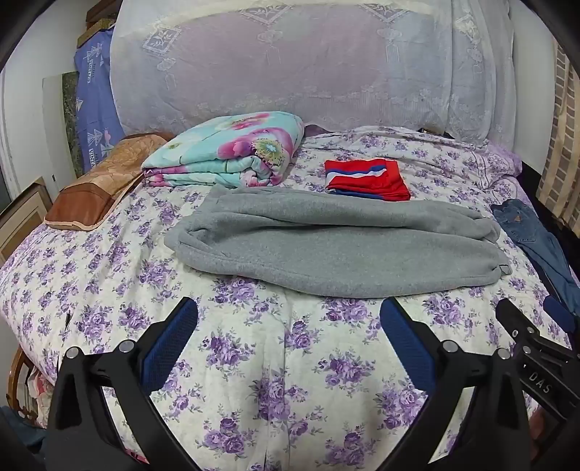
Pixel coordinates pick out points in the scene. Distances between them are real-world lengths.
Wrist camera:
Prompt: What's the distance between the point at (x=371, y=108) and the point at (x=342, y=295)?
Response: 29.0 inches.

Prompt: What's the distance between the point at (x=343, y=365) and the point at (x=377, y=384)?
Response: 1.9 inches.

Prompt: What's the distance between the point at (x=454, y=328) and the point at (x=475, y=267)?
Response: 5.7 inches.

Prompt: What's the range from the camera to the point at (x=402, y=96)?
Response: 24.4 inches.

